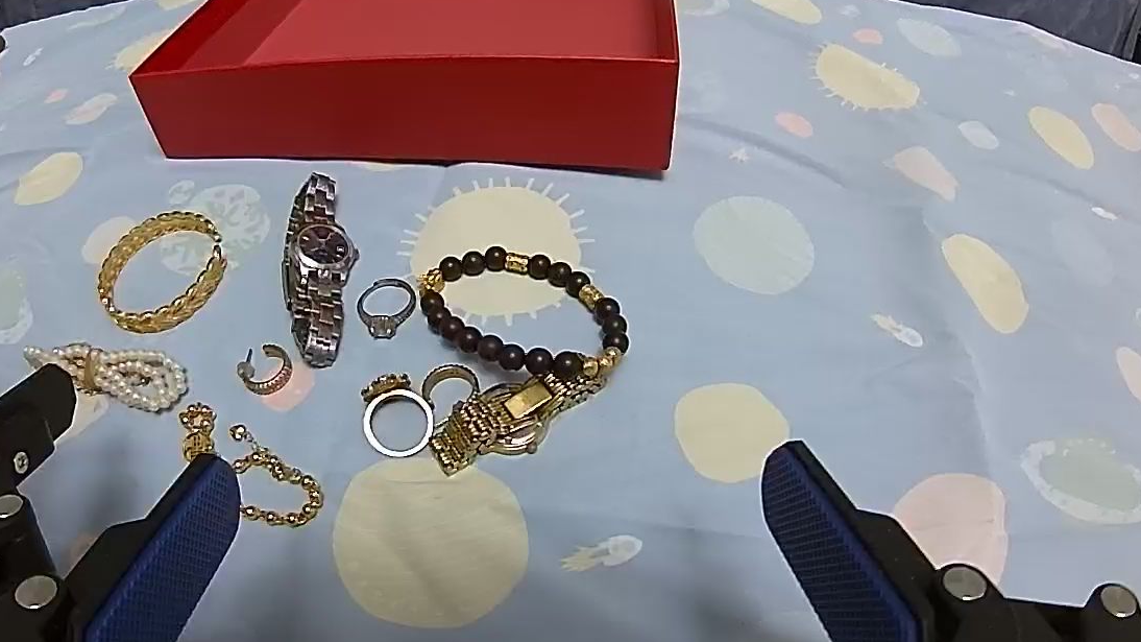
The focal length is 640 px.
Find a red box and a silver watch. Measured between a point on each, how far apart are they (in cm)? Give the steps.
Red box: at (480, 26), depth ≈ 34.3 cm
Silver watch: at (317, 266), depth ≈ 21.9 cm
Difference in the image plane ≈ 14.4 cm
Depth difference = 34.3 − 21.9 = 12.4 cm
Distance = √(difference in the image plane² + depth difference²) = √(14.4² + 12.4²) = 19.0 cm
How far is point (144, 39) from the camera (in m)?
0.395
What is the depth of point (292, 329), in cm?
20.6
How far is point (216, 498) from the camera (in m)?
0.098
